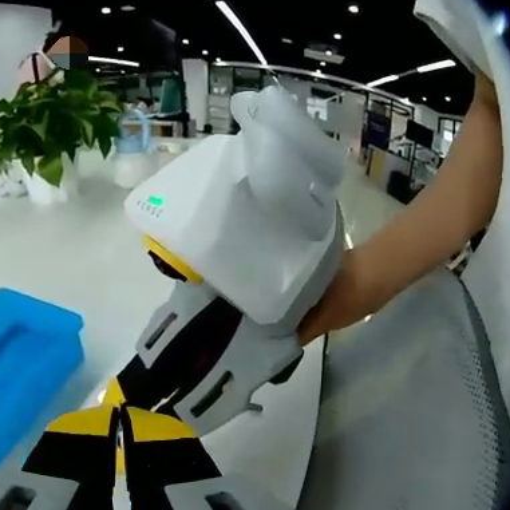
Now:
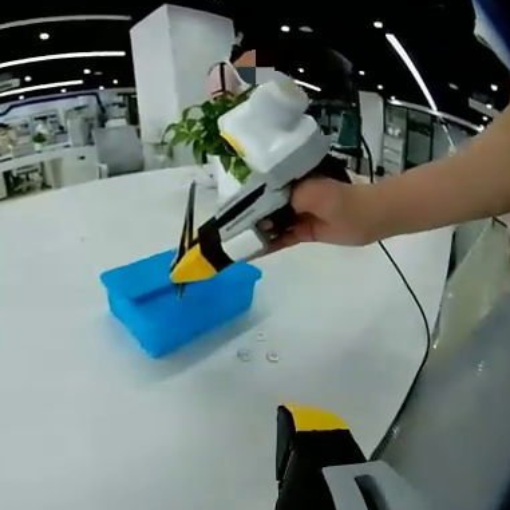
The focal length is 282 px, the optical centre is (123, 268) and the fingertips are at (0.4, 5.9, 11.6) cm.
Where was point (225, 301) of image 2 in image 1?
[47, 366]
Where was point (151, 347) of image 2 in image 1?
out of view
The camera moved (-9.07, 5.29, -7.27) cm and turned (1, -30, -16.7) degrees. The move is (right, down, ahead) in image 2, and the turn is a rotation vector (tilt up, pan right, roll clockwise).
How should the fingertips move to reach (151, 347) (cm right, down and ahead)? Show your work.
Same point in image 1: out of view, so can't triangulate
Depth by eye ≈ 28.3 cm
Right of the camera ≈ 3.0 cm
Down from the camera ≈ 8.1 cm
From the fingertips = (right, down, depth) - fingertips = (3.0, 8.1, 28.3) - (0.4, 5.9, 11.6) = (2.6, 2.2, 16.7) cm
Is that point where the fingertips would close? no
